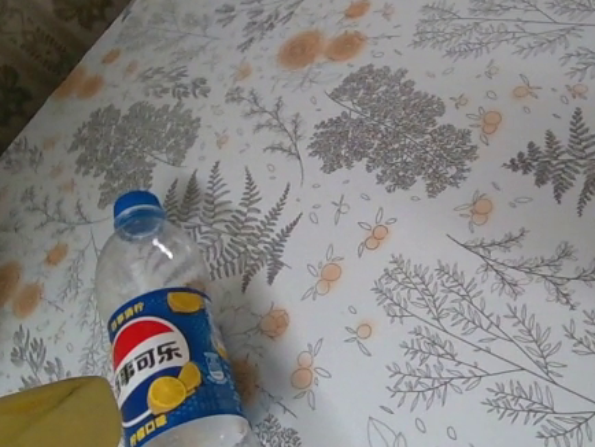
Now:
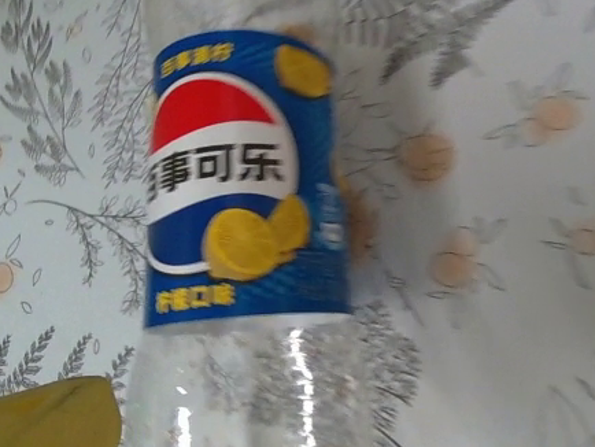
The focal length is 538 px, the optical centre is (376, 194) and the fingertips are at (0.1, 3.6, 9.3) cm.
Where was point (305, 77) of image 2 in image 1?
[186, 304]
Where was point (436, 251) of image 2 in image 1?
[292, 371]
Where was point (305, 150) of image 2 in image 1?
[190, 338]
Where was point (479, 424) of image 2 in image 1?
out of view
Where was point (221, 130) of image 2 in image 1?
[145, 344]
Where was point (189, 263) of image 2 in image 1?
[142, 413]
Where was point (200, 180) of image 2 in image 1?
[140, 371]
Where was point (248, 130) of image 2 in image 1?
[159, 339]
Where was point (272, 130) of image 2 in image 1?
[171, 335]
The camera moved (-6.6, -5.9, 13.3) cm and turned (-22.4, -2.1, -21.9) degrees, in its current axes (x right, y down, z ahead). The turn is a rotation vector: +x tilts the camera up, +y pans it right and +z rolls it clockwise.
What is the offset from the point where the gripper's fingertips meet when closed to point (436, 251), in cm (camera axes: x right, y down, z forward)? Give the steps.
In image 1: (292, 371)
Lens distortion: small
With the camera's turn undone = (292, 371) rotated by (22.4, 2.1, 21.9) degrees = (296, 121)
Parallax in x = 296 - 436 = -140 px
Pixels from centre = 296 - 376 = -80 px
Depth = (focal length * move right - pixels from centre * move ahead) / parallax = (538 * (-6.6) - (-80) * 13.3) / (-140) = (-3550.8 - (-1064)) / (-140) = -2486.8 / (-140) = 17.8 cm
Right of the camera = (x - centre x) * depth / focal length = (436 - 376) * 17.8 / 538 = 2.0 cm
Down from the camera = (y - centre y) * depth / focal length = (251 - 194) * 17.8 / 538 = 1.9 cm
From the fingertips = (right, down, depth) - fingertips = (2.0, 1.9, 17.8) - (0.1, 3.6, 9.3) = (1.9, -1.7, 8.5) cm
Between the fingers? no
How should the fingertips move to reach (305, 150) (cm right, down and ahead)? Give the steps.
In image 1: (190, 338)
Lens distortion: small
With the camera's turn undone = (190, 338) rotated by (22.4, 2.1, 21.9) degrees = (212, 54)
Parallax in y = 54 - 150 = -96 px
Pixels from centre = 54 - 194 = -140 px
Depth = (focal length * move down - pixels from centre * move ahead) / parallax = (538 * (-5.9) - (-140) * 13.3) / (-96) = (-3174.2 - (-1862)) / (-96) = -1312.2 / (-96) = 13.7 cm
Right of the camera = (x - centre x) * depth / focal length = (305 - 376) * 13.7 / 538 = -1.8 cm
Down from the camera = (y - centre y) * depth / focal length = (150 - 194) * 13.7 / 538 = -1.1 cm
From the fingertips = (right, down, depth) - fingertips = (-1.8, -1.1, 13.7) - (0.1, 3.6, 9.3) = (-1.9, -4.7, 4.4) cm
Between the fingers? no
